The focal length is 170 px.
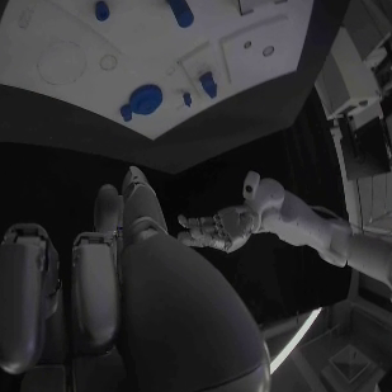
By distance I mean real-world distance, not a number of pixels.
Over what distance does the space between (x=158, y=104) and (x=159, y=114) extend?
61 millimetres

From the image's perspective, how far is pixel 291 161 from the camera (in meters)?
1.191

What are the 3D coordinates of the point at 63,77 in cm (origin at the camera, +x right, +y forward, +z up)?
(-16.0, 16.2, 13.4)

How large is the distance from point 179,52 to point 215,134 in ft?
1.174

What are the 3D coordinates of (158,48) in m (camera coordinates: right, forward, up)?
(-0.042, 0.202, 0.162)

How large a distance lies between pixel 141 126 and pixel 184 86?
124 millimetres

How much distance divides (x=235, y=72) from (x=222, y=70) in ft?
0.105

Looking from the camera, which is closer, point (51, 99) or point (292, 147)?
point (51, 99)

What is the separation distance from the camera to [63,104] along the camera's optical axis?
200 millimetres

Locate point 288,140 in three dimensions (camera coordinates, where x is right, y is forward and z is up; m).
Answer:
(0.692, 1.197, 0.348)

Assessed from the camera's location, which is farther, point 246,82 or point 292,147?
point 292,147

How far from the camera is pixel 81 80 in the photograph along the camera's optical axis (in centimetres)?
18.4

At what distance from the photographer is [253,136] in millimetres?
688

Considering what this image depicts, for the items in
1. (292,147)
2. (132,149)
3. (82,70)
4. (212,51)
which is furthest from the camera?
(292,147)

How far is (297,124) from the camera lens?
1197 millimetres

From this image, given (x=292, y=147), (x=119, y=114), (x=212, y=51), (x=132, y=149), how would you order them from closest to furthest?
(x=212, y=51)
(x=119, y=114)
(x=132, y=149)
(x=292, y=147)

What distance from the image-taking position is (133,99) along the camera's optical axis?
26.3cm

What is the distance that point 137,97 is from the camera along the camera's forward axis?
0.857 feet

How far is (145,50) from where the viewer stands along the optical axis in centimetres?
19.5

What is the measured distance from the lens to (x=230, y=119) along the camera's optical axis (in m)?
0.500

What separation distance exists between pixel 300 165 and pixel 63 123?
1.383 metres

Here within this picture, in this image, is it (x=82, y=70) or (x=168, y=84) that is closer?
(x=82, y=70)

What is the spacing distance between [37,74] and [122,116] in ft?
0.523
